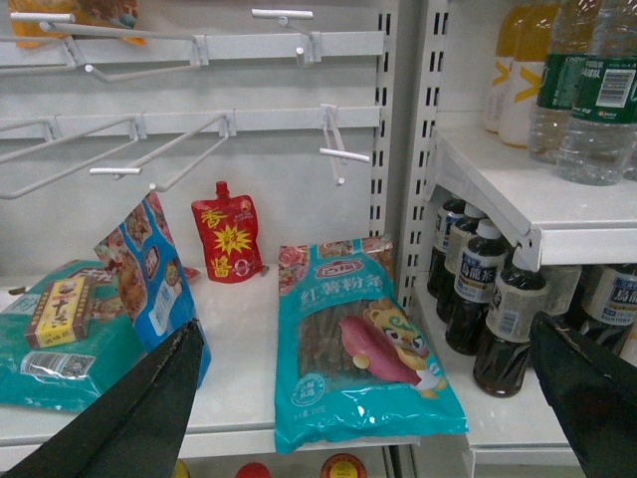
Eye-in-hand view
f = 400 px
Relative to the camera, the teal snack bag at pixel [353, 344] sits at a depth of 0.482m.
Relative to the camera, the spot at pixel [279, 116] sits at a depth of 0.585m.
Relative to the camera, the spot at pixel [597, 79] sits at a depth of 0.361m.
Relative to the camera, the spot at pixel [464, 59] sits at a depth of 0.590m.
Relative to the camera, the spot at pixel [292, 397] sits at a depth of 0.449m.
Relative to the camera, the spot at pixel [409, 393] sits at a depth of 0.428m.
